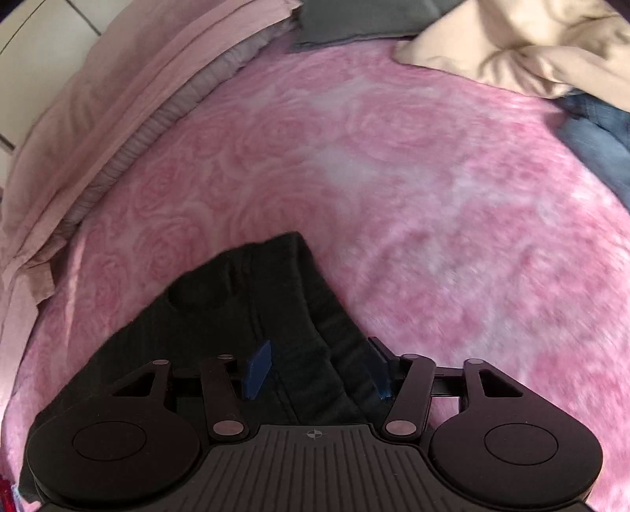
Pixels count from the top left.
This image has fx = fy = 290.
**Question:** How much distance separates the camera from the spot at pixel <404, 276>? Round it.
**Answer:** approx. 0.19 metres

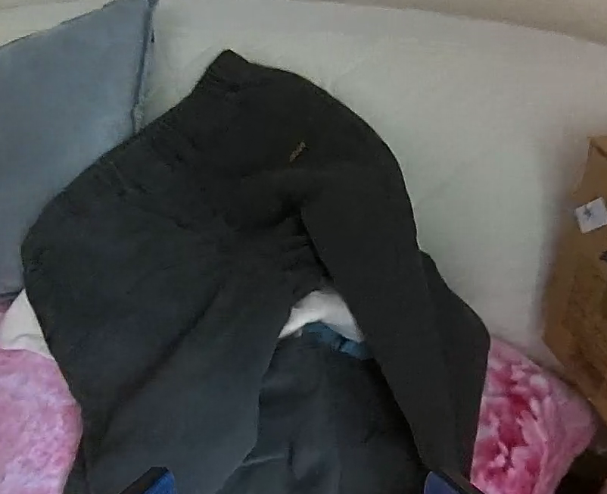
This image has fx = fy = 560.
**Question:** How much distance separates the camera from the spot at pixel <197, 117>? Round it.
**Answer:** approx. 0.60 metres

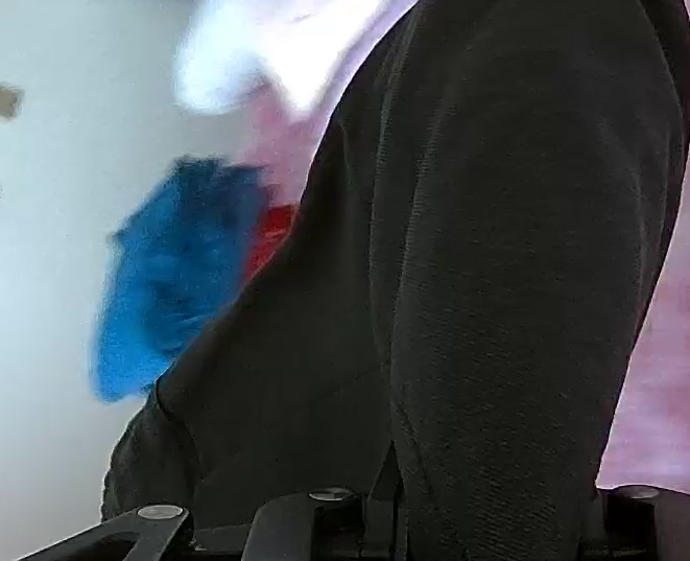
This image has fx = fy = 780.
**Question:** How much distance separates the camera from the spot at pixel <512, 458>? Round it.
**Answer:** approx. 0.10 metres

